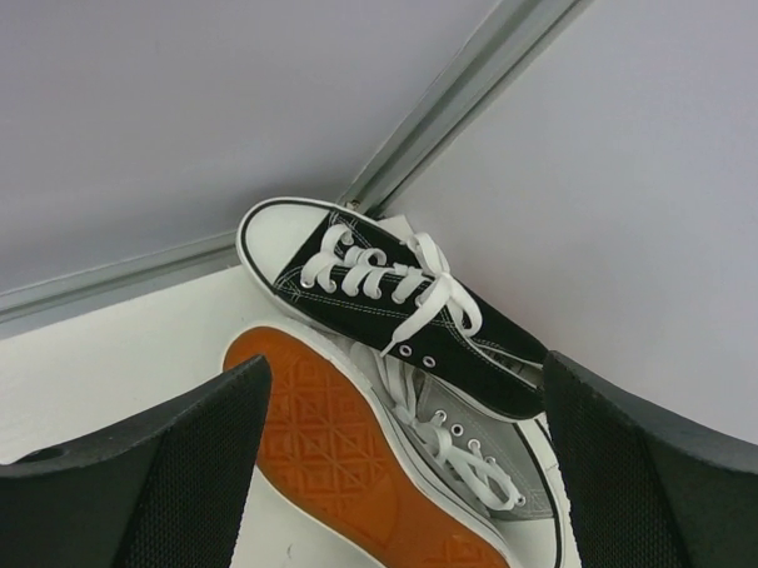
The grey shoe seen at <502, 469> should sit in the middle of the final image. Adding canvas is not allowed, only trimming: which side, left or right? left
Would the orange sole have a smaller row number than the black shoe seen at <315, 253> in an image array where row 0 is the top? no
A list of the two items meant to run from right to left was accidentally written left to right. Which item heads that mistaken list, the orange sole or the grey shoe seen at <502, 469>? the orange sole
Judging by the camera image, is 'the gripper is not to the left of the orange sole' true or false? true
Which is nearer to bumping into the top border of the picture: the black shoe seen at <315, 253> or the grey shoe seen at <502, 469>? the black shoe
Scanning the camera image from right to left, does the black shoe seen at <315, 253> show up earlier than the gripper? no
